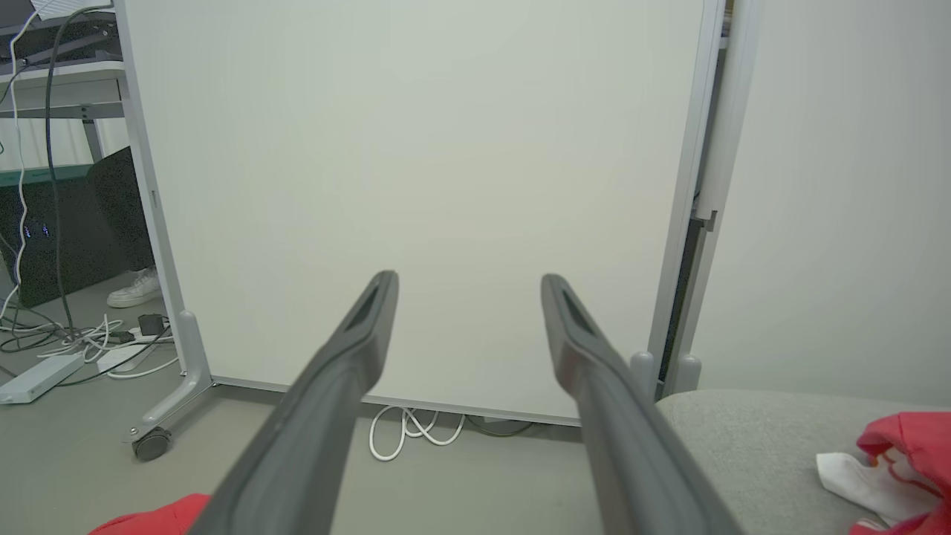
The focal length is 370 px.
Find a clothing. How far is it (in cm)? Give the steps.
Location: (110, 177)
Edges: (107, 156), (131, 270)
Span in pixels = √((131 - 107)² + (270 - 156)²) = 116 px
True span ≈ 44.1 cm
Distance from the camera = focal length · true span / span in pixels = 370 · 44.1 / 116 = 140.7 cm
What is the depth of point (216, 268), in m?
0.762
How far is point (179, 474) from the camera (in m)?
0.688
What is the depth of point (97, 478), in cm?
66.7
